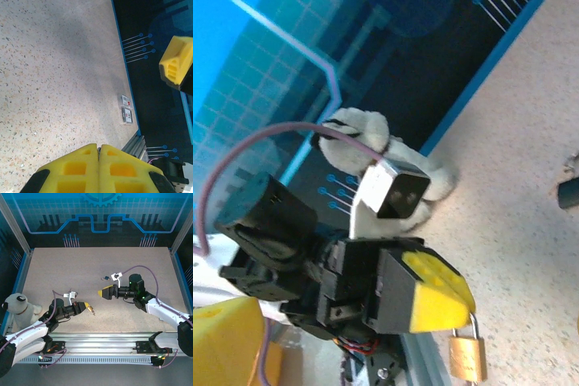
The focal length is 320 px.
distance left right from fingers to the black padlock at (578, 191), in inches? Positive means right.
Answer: 6.5
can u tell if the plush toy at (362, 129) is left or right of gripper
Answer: left
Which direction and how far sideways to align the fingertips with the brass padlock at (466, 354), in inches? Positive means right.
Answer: 1.2
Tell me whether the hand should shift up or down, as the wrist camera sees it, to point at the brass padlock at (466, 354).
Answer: down
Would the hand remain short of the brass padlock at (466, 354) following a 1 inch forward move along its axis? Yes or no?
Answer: yes
